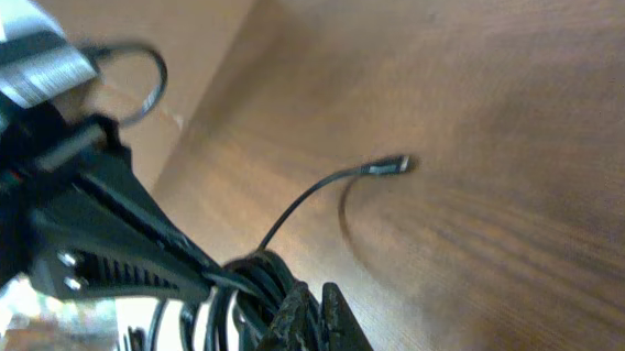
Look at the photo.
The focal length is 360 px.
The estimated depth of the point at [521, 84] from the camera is 244mm.
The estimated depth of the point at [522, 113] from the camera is 234mm.
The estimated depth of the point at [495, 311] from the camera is 197mm.
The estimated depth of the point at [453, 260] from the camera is 227mm.
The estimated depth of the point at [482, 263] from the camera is 213mm.
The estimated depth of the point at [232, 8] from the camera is 902mm.
